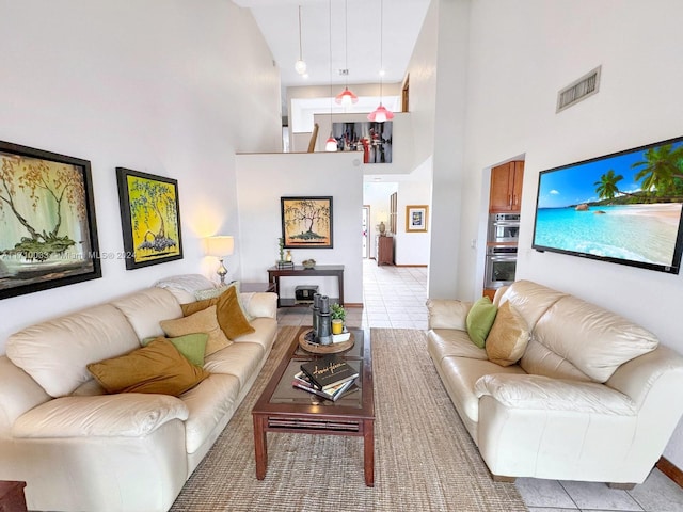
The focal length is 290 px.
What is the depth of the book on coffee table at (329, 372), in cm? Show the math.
Edge pixels: (300, 366), (358, 373)
True size ≈ 36.8 cm
Size in pixels = √((358 − 300)² + (373 − 366)²) = 58 px
Distance from the camera = focal length × true size / size in pixels = 290 × 36.8 / 58 = 184.0 cm
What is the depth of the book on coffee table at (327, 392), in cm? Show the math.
Edge pixels: (292, 380), (355, 384)
True size ≈ 37.8 cm
Size in pixels = √((355 − 292)² + (384 − 380)²) = 63 px
Distance from the camera = focal length × true size / size in pixels = 290 × 37.8 / 63 = 174.0 cm
